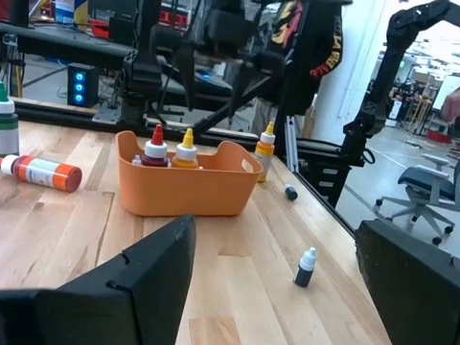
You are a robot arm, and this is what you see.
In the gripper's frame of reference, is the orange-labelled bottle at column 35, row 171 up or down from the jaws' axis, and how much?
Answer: 0.085 m down
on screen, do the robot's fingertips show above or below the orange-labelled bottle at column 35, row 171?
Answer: below
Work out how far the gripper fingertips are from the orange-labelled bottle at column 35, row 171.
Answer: 0.443 m
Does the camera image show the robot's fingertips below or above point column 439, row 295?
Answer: above
